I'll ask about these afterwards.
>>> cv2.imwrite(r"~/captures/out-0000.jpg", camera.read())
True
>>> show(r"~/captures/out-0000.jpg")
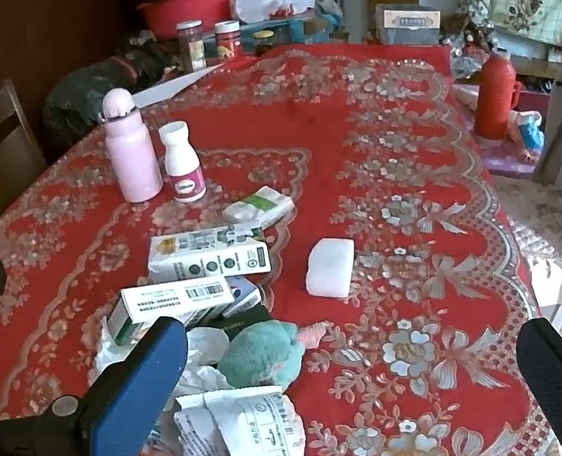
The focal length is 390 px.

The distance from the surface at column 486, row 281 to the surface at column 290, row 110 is 0.547 m.
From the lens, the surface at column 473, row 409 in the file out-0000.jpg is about 0.261 m away.
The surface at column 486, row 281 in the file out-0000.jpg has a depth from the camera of 0.363 m.
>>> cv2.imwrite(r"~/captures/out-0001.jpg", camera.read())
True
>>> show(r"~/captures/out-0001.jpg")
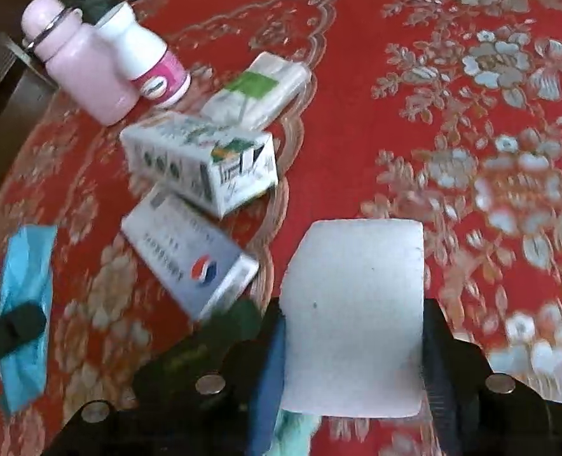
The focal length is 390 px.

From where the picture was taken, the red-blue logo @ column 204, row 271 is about 0.214 m away.
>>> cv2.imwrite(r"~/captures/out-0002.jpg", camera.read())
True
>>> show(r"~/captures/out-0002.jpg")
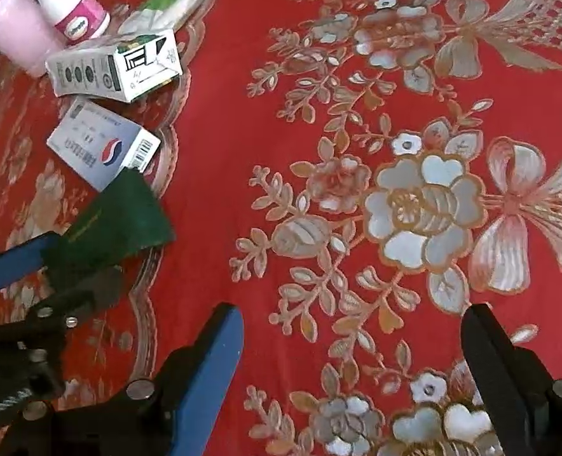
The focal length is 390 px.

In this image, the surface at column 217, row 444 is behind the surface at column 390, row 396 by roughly 0.021 m.
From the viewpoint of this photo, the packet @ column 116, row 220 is 0.194 m away.
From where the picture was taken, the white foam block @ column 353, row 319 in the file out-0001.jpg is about 0.101 m away.
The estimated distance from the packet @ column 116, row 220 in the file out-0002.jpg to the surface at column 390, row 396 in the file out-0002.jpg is 0.155 m.
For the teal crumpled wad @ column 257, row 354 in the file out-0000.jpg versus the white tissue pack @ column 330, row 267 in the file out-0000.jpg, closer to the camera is the teal crumpled wad.
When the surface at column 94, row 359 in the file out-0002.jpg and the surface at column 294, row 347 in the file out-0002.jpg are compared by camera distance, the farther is the surface at column 94, row 359 in the file out-0002.jpg.
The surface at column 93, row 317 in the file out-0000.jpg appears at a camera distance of 0.393 m.
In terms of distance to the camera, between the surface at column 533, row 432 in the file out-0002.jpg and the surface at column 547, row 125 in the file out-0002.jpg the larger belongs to the surface at column 547, row 125 in the file out-0002.jpg.
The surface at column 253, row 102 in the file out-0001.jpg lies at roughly 0.264 m from the camera.
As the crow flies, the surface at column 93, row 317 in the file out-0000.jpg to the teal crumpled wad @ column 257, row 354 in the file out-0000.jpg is 0.226 m.
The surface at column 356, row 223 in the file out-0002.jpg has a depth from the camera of 0.161 m.
